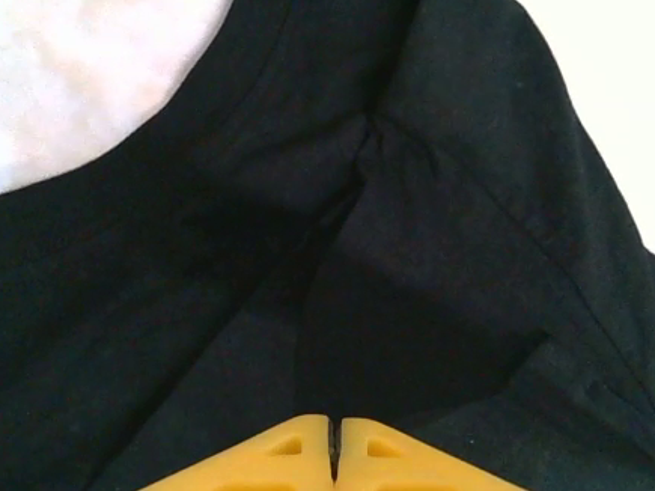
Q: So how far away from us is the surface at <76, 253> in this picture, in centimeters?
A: 19
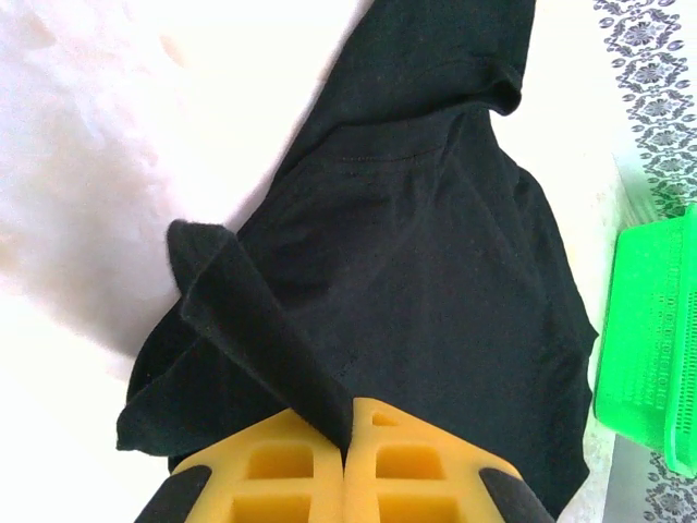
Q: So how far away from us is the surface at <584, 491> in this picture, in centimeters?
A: 59
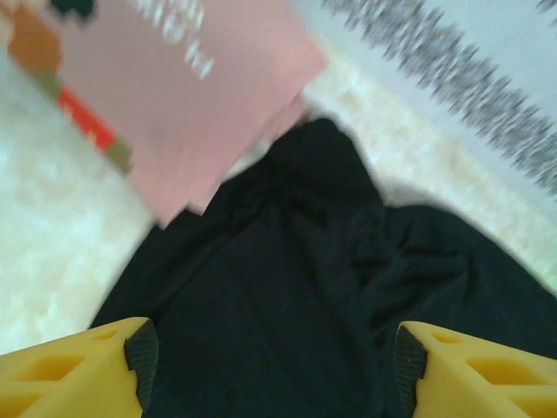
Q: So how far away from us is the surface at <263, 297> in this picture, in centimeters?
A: 28
